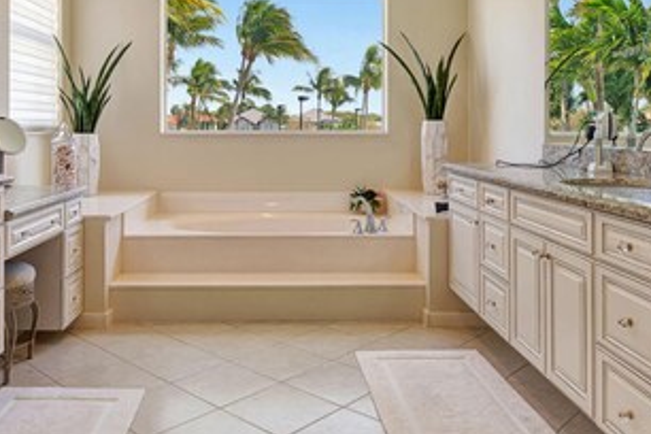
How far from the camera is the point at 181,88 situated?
4567 mm

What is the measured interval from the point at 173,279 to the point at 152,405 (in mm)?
1134

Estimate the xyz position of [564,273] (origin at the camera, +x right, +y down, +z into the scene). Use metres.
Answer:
(0.79, 0.18, 2.22)

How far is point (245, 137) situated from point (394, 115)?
1088mm

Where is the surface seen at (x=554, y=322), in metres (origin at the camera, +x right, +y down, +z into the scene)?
(0.78, 0.35, 2.31)

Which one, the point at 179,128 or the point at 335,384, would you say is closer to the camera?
the point at 335,384

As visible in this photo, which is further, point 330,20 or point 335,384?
point 330,20

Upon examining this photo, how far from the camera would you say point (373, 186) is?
467 cm

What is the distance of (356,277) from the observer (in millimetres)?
3692

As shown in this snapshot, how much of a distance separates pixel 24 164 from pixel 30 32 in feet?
2.53

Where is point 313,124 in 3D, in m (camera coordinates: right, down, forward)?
(-0.10, -0.69, 4.67)

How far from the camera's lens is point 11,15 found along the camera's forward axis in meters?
3.28

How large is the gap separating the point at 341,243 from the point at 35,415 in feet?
6.10

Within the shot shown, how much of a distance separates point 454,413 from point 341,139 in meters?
2.52

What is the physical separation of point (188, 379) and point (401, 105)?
264 centimetres

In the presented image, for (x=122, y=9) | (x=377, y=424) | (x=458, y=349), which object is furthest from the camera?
(x=122, y=9)

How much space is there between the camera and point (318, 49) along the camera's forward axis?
4663mm

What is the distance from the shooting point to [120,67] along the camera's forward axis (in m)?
4.38

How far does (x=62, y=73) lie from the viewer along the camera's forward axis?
4.14m

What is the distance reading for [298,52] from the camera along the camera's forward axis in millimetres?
4645

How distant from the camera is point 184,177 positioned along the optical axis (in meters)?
4.53

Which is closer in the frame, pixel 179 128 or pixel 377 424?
pixel 377 424

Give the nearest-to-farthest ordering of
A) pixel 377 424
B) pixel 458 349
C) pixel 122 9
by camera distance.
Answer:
pixel 377 424
pixel 458 349
pixel 122 9
